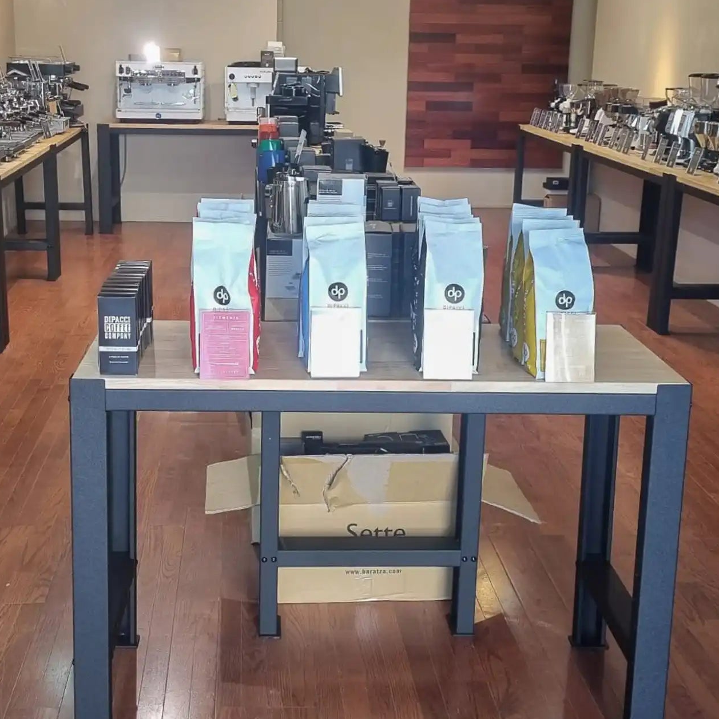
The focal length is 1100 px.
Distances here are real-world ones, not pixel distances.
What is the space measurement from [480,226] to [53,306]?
4.10m

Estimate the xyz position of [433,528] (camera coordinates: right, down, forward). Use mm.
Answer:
(179, 411, 2703)

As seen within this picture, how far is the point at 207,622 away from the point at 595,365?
1194mm

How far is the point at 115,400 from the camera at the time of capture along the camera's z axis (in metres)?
2.07

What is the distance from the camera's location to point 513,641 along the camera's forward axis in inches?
107

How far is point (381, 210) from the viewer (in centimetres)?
258

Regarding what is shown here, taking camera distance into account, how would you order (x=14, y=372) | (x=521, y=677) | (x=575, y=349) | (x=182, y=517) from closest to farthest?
(x=575, y=349) < (x=521, y=677) < (x=182, y=517) < (x=14, y=372)

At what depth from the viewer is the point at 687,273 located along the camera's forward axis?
266 inches

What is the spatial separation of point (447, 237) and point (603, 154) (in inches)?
189

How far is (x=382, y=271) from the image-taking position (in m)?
2.44

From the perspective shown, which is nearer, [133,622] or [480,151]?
[133,622]

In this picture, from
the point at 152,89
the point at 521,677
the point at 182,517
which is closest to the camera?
the point at 521,677

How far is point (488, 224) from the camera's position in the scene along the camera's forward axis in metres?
8.68

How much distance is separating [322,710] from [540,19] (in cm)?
767

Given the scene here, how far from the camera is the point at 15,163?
17.6 ft

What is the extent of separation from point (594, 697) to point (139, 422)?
219 cm

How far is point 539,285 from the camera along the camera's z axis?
210cm

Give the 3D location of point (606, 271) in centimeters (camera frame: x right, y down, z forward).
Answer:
(159, -57, 714)

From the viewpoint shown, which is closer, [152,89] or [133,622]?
[133,622]

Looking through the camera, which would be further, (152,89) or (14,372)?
(152,89)

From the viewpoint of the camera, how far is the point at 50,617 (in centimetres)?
274

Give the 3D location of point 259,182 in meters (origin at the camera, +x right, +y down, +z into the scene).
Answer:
(-0.41, -0.73, 4.52)

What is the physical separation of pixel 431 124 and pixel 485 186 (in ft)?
2.36
